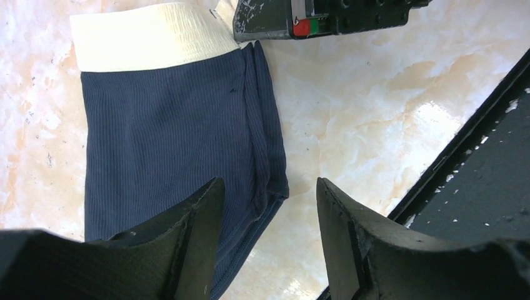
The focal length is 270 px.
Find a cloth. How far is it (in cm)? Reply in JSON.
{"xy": [182, 119], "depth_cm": 18.8}
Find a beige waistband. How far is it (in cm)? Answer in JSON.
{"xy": [160, 35], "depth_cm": 17.0}
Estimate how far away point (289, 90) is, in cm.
18.1
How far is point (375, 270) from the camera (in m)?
0.064
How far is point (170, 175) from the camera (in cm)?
19.1
